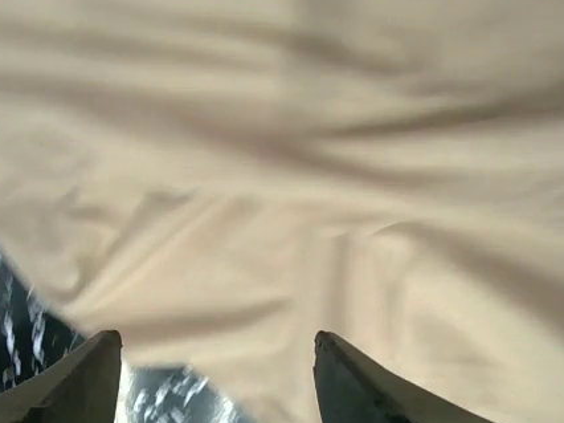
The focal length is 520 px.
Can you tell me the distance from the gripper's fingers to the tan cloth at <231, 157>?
The tan cloth at <231, 157> is 16.2 cm away.
